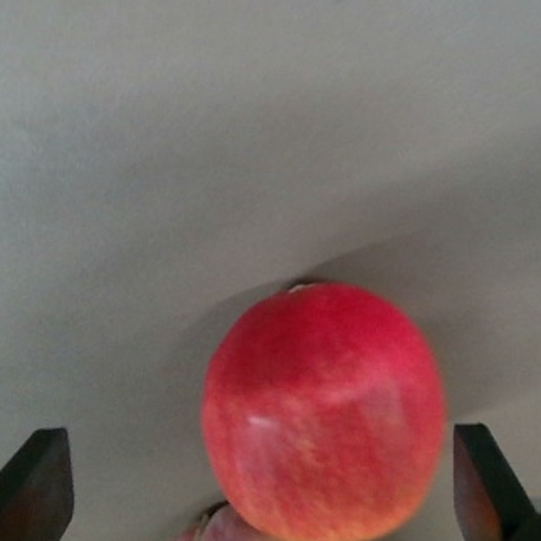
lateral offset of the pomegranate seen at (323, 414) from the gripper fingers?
Right: 16 millimeters
